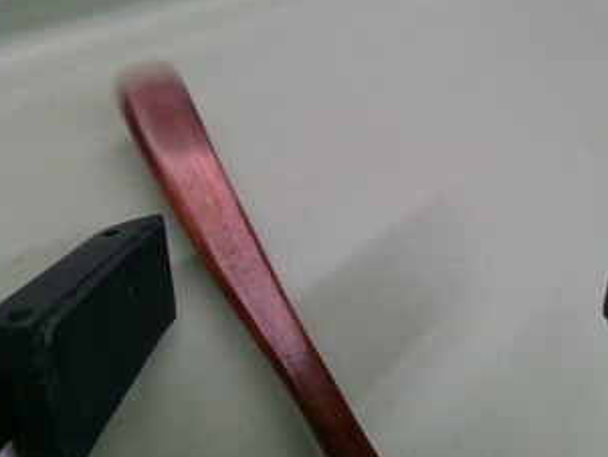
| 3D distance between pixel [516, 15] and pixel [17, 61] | 7.9 inches |
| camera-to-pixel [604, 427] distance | 4.8 inches |
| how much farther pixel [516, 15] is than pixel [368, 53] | 1.5 inches |
